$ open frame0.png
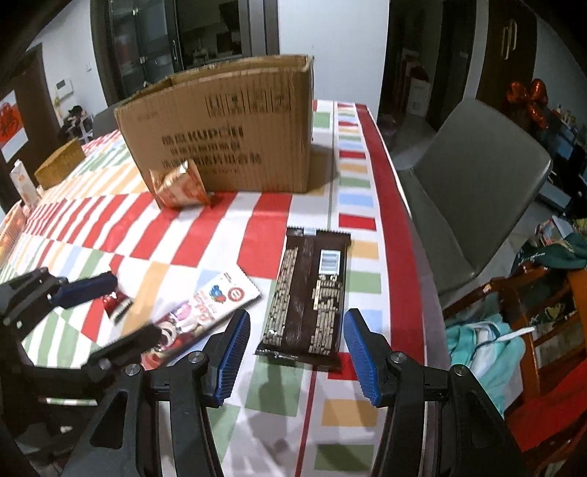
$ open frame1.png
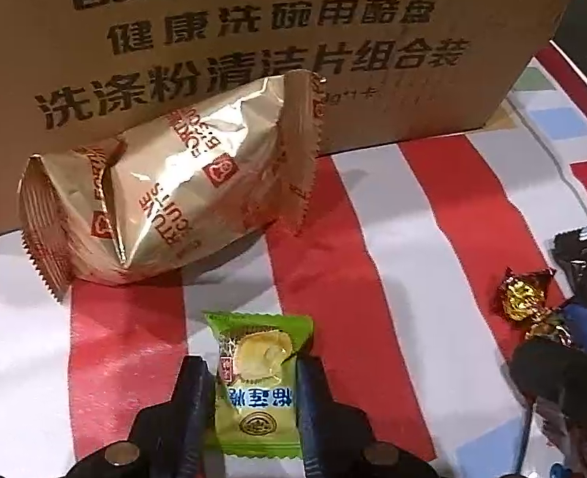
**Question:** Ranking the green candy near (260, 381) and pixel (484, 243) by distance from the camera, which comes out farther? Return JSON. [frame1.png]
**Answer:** {"answer": "pixel (484, 243)"}

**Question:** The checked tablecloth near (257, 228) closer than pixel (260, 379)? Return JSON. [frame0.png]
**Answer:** {"answer": false}

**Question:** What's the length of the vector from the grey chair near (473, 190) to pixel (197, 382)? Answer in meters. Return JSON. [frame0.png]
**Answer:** {"answer_m": 0.653}

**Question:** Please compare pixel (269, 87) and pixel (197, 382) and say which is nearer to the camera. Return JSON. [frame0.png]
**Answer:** {"answer": "pixel (197, 382)"}

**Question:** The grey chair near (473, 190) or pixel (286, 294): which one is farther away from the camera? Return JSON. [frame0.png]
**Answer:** {"answer": "grey chair near (473, 190)"}

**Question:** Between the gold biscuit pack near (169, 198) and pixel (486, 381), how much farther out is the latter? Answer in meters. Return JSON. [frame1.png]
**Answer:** {"answer_m": 0.039}

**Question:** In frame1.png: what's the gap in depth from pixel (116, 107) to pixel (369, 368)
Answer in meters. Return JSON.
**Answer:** {"answer_m": 0.023}

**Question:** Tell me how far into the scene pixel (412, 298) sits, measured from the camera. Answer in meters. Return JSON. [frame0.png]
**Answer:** {"answer_m": 0.181}

